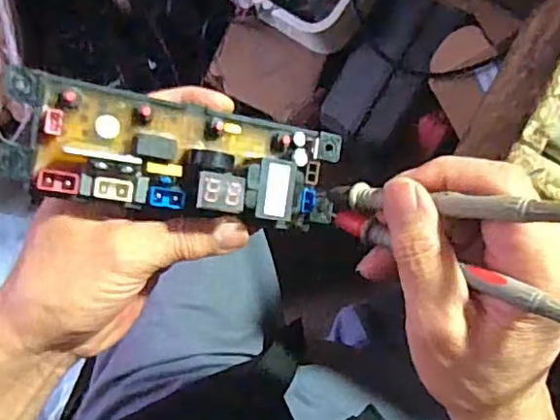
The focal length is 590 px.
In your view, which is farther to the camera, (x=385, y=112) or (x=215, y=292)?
(x=385, y=112)

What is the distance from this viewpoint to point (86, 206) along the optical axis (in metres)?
0.285

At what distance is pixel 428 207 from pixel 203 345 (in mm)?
292

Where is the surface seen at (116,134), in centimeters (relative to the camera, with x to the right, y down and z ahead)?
(-7.6, -3.5, 28.6)

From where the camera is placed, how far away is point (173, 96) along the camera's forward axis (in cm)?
30.3

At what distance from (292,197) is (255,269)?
25.0 cm

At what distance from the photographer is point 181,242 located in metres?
0.293

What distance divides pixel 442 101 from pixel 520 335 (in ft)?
1.760

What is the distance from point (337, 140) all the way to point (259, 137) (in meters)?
0.043

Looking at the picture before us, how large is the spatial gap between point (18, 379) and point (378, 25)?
0.610 meters

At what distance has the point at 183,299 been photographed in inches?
19.59

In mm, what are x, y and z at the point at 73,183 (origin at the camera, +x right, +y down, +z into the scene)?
(-92, -11, 271)

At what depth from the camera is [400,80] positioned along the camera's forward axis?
2.542ft

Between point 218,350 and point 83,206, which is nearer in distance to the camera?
point 83,206

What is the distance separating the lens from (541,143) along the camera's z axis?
319 millimetres

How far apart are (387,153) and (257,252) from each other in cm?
34.5

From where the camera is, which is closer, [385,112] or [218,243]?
[218,243]

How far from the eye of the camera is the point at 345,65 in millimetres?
786

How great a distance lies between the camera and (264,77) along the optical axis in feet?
2.960

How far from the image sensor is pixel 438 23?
73.2 cm

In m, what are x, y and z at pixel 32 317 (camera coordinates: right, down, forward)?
(-0.114, 0.050, 0.276)

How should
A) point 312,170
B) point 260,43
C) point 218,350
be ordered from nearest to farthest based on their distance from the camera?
point 312,170 < point 218,350 < point 260,43

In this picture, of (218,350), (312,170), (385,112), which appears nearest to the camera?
(312,170)
